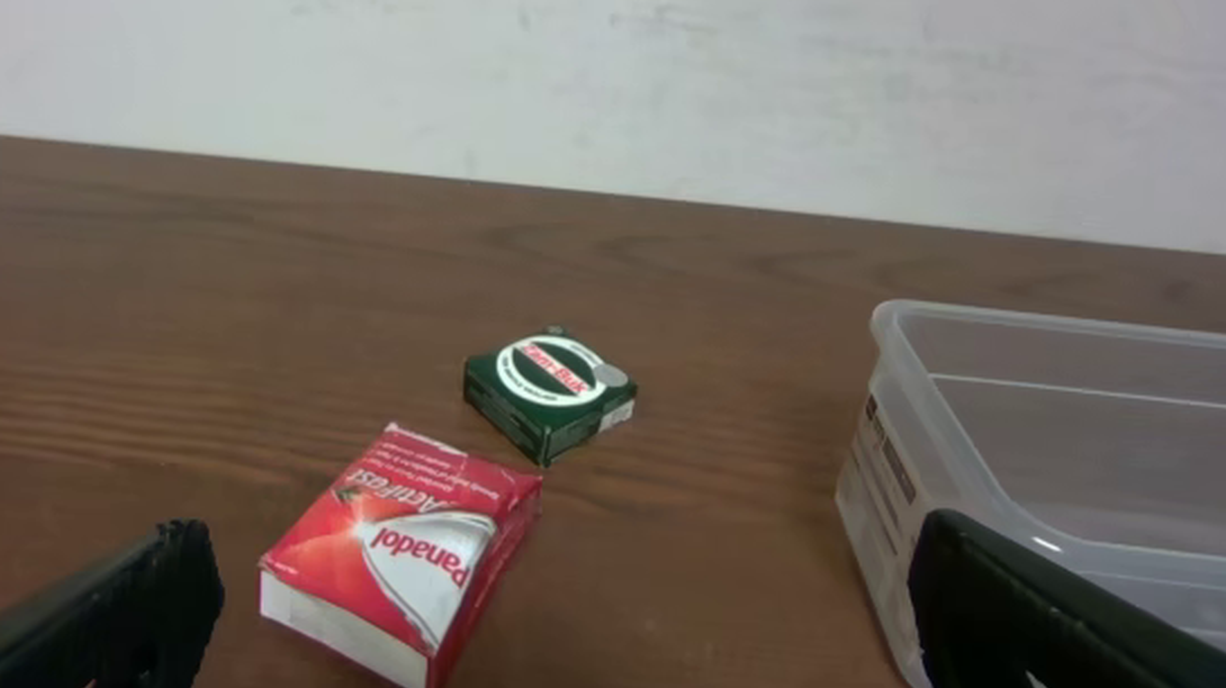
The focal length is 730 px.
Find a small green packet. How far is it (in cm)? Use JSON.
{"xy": [547, 394], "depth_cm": 34.6}
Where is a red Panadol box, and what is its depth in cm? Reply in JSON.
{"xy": [403, 554], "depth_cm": 25.0}
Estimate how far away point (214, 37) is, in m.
0.565
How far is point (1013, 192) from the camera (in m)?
0.613
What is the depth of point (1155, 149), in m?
0.590
